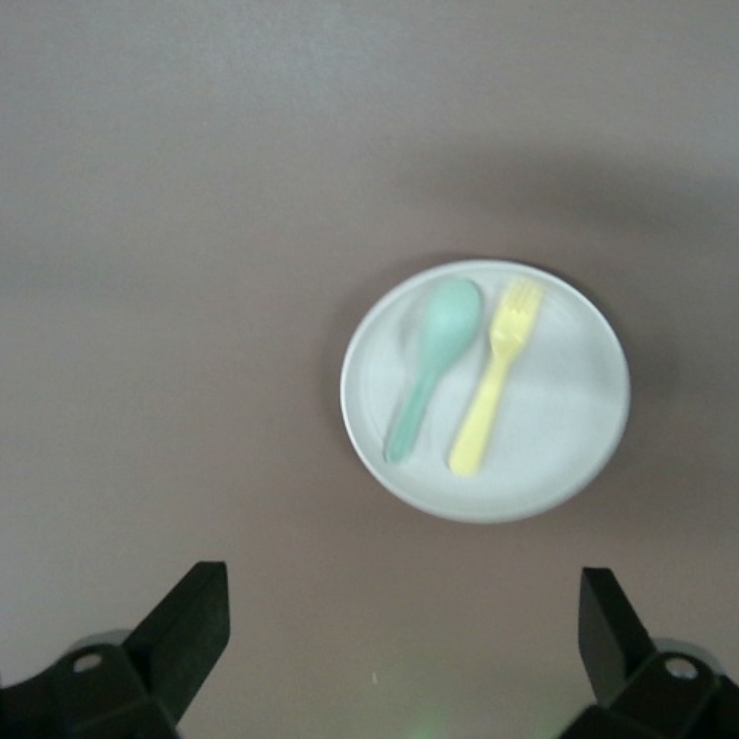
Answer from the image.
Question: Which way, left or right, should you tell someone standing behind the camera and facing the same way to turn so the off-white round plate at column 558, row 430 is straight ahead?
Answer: right

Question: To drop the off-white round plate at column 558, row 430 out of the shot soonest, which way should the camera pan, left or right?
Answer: left

